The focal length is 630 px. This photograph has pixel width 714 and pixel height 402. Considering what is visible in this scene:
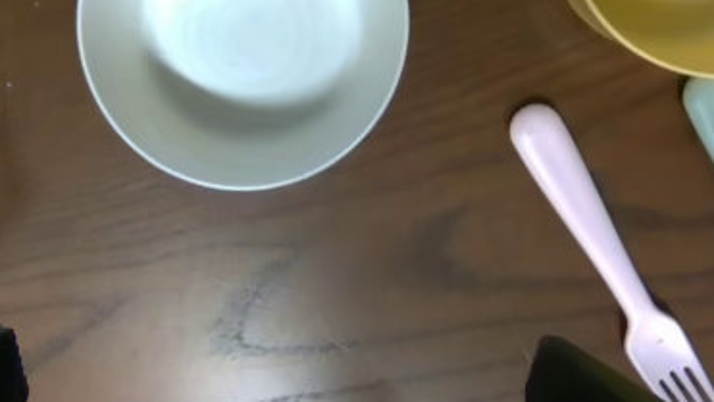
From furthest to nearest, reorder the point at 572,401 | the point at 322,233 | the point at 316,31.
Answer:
the point at 322,233 → the point at 316,31 → the point at 572,401

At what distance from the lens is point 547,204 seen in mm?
289

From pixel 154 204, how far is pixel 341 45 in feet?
0.359

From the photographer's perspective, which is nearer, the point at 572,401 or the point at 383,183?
the point at 572,401

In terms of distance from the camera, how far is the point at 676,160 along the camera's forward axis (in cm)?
28.9

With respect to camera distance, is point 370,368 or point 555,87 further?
point 370,368

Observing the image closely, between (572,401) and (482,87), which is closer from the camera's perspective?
(572,401)

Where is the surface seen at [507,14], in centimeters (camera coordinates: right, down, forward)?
(6.2, -7.9, 26.9)

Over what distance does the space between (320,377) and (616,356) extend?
13.4 centimetres

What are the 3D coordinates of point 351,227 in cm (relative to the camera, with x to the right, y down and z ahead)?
(-0.4, 1.2, 28.4)

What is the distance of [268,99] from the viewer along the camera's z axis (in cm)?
26.7

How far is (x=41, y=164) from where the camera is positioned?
0.267 m

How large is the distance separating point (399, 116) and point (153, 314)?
0.477ft

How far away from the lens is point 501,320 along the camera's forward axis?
11.78 inches

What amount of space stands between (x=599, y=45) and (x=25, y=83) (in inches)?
9.82

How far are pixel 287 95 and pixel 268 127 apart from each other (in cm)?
1.6

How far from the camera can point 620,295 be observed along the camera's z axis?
0.296m

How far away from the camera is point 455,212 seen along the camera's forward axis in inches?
11.28

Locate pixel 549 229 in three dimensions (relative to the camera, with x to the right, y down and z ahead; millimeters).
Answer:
(83, 12, 291)

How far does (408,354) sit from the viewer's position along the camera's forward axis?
300mm

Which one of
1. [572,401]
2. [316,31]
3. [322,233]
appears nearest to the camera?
[572,401]

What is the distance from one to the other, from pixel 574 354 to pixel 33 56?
0.253 meters

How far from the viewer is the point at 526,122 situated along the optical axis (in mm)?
275
